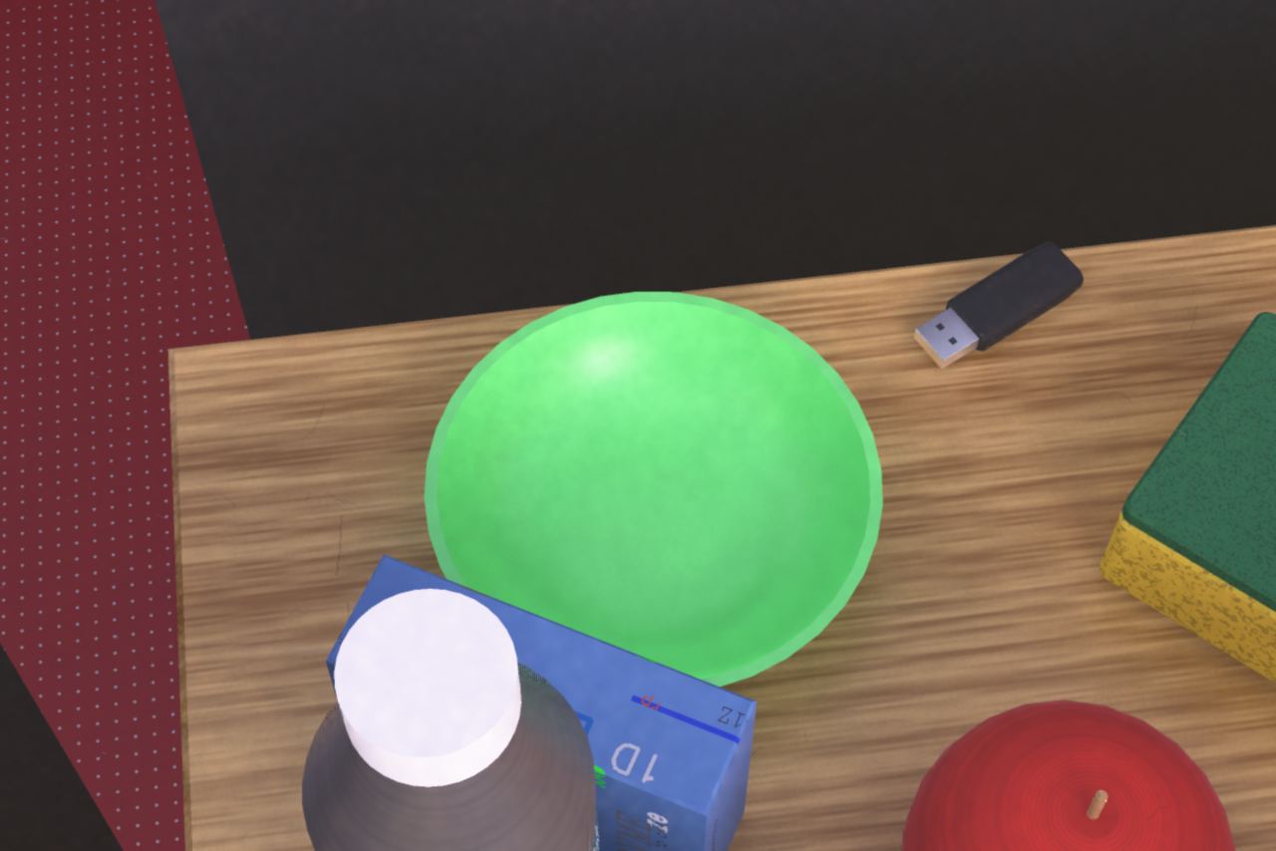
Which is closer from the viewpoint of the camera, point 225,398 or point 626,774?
point 626,774

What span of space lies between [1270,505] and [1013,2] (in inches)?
12.27

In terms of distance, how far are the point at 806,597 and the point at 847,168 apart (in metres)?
0.354

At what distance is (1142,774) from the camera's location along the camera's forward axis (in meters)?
0.470

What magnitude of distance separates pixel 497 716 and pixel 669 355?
8.82 inches

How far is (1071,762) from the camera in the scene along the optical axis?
47.1 centimetres

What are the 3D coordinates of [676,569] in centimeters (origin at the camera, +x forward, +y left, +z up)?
(56.1, -0.9, -3.6)

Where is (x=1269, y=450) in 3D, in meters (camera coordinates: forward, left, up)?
(0.540, -0.150, -0.006)

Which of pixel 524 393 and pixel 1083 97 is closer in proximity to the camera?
pixel 524 393

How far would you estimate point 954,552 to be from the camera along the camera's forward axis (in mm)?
568

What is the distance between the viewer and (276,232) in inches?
33.68

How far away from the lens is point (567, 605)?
0.555 m

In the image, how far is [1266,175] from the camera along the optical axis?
911 mm

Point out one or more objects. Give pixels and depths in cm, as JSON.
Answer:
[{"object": "plug", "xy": [1000, 304], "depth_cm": 59.4}]

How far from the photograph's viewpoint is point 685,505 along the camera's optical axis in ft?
1.869

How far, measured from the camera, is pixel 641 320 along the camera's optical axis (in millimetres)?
576

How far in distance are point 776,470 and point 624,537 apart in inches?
1.66

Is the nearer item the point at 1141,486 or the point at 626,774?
the point at 626,774
